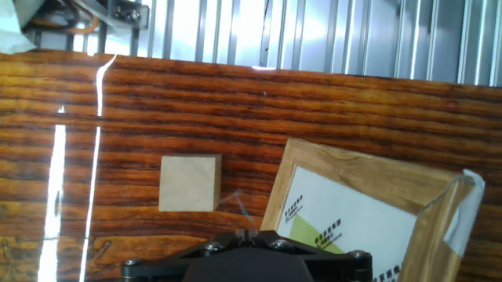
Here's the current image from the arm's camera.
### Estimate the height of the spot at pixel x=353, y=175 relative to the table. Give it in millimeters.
154 millimeters

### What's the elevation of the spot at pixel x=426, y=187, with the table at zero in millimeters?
230 millimeters

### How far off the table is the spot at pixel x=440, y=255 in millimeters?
249 millimeters

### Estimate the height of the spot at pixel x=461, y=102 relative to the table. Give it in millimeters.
0 millimeters

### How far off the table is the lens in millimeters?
433 millimeters

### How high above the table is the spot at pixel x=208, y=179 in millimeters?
59 millimeters

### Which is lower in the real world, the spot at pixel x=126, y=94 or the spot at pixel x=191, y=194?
the spot at pixel x=126, y=94

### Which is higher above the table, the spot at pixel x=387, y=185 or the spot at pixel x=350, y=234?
the spot at pixel x=387, y=185

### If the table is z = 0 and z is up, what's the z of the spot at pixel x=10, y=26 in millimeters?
57 millimeters

